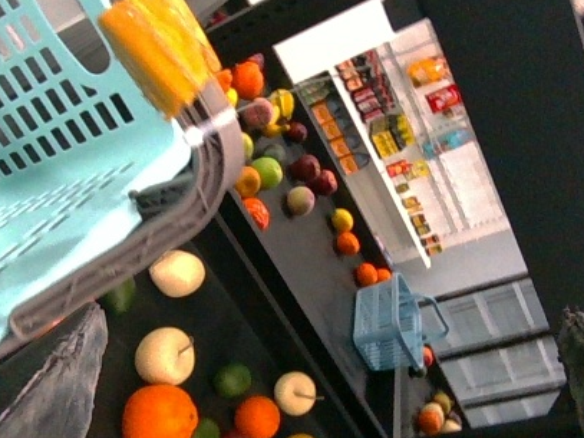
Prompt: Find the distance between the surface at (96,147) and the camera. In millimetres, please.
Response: It's 442 millimetres away.

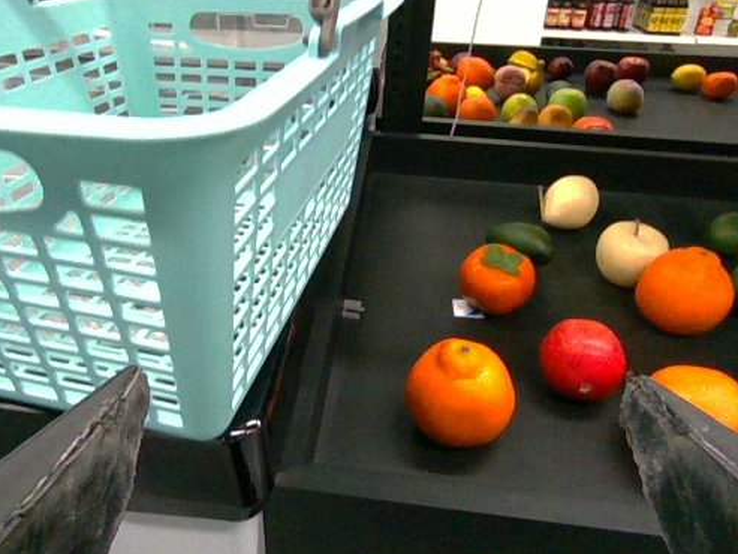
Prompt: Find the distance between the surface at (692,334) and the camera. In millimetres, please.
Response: It's 681 millimetres away.

